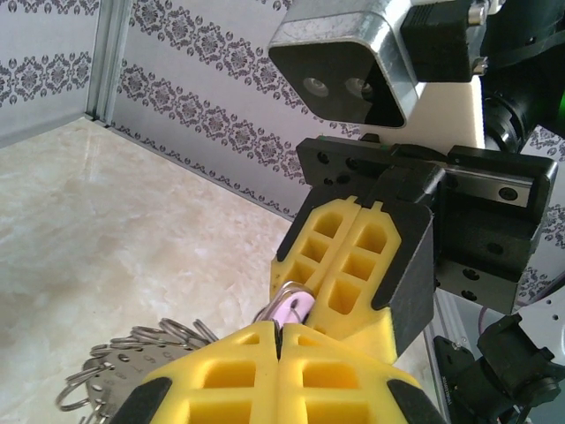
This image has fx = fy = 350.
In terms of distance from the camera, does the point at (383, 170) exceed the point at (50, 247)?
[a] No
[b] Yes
a
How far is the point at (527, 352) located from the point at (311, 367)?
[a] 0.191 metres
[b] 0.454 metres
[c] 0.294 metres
b
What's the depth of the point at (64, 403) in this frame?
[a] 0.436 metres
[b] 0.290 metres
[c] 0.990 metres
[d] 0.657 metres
b
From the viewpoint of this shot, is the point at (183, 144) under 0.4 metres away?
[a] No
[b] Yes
a
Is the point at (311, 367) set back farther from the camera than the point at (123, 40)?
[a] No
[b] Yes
a
